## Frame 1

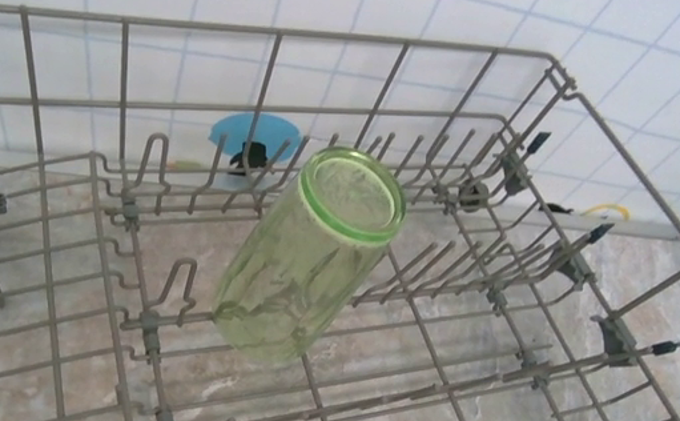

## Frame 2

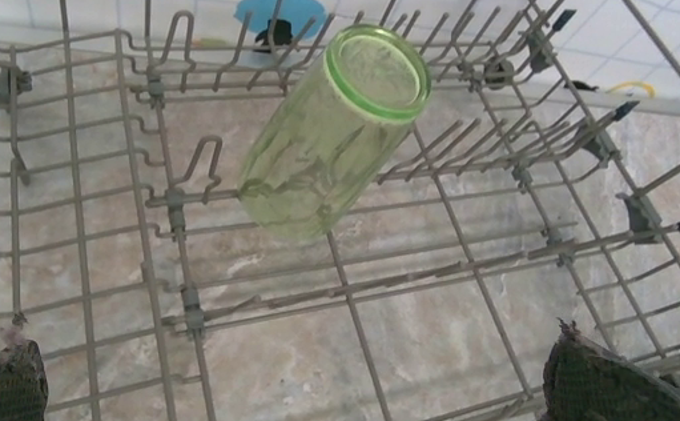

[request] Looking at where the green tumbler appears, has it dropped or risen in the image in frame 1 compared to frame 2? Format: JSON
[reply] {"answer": "dropped"}
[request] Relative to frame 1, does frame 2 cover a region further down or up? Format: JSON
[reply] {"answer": "down"}
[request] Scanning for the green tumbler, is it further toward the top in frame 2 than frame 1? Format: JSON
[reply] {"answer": "yes"}
